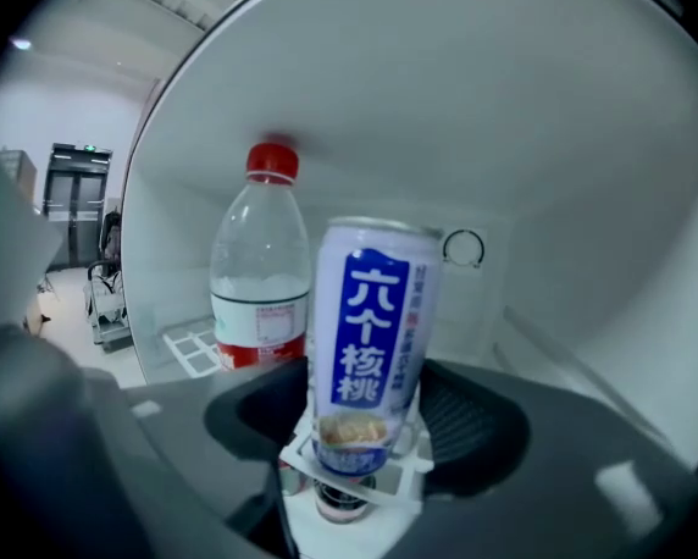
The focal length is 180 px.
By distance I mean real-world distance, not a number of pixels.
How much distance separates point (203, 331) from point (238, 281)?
7.06 inches

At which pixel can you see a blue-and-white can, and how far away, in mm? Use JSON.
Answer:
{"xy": [367, 322], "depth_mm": 61}

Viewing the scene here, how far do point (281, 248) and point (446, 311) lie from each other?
0.578ft

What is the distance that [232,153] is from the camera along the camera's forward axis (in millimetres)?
113

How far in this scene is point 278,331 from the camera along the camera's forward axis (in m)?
0.099

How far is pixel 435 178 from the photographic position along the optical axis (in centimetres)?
11.6

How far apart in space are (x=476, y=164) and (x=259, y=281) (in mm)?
137

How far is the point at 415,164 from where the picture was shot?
0.104 meters

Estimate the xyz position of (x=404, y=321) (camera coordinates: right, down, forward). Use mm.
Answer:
(24, 18, 76)

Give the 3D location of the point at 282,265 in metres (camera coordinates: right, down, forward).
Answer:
(-0.036, -0.007, 0.097)

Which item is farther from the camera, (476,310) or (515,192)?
(476,310)

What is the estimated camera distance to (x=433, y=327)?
193mm

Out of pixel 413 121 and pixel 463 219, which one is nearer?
pixel 413 121

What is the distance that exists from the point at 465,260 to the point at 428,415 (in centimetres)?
15.6

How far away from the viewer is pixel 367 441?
0.069 meters

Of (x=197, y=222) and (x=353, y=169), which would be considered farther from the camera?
(x=197, y=222)

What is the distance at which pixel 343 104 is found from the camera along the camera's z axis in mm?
62

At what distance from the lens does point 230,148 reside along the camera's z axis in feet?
0.344
